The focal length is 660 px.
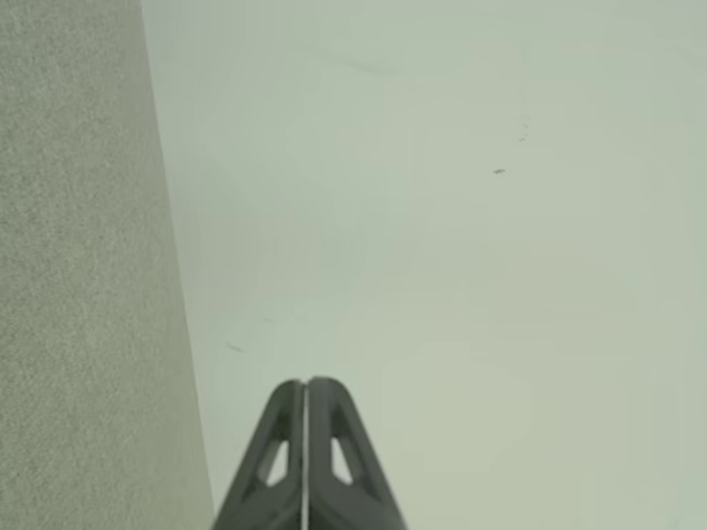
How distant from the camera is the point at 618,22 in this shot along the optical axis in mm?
529

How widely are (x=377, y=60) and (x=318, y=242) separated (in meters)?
0.143

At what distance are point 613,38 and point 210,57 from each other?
0.984 feet

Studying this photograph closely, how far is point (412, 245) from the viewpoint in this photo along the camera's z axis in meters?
0.547

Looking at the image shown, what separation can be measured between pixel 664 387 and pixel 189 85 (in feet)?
1.536

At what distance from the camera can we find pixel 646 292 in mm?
560

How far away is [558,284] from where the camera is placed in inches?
21.95

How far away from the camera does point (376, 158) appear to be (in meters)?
0.533

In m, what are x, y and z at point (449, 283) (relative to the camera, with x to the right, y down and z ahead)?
(0.079, 0.016, 0.554)

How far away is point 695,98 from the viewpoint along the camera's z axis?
1.761 feet

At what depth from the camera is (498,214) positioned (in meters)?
0.543

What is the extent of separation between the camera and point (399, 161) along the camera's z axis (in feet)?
1.752

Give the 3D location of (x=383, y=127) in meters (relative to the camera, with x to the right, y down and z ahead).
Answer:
(0.022, -0.103, 0.530)

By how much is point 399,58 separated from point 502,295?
0.662 ft

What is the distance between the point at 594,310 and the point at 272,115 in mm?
306

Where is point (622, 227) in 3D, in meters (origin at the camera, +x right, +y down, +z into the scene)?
(0.213, -0.028, 0.550)

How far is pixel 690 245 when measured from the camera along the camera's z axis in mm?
553

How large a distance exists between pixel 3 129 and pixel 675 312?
518mm
